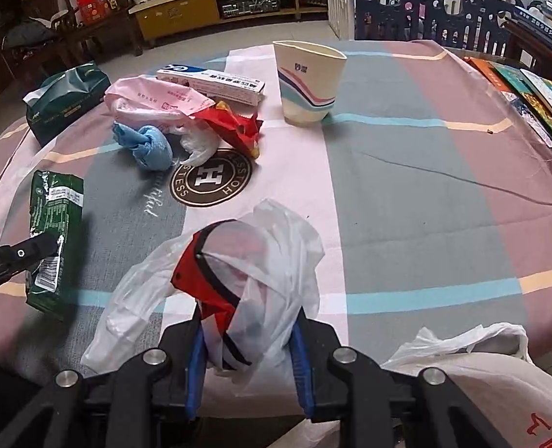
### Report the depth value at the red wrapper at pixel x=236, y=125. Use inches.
Estimated at 10 inches.

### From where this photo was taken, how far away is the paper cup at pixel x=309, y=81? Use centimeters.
28 centimeters or so.

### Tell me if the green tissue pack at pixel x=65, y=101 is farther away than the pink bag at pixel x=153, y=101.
Yes

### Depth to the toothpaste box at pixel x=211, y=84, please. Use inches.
Approximately 13 inches.

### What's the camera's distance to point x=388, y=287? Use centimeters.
Roughly 20 centimeters from the viewpoint.

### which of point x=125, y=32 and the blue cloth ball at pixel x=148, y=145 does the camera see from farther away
That would be point x=125, y=32.

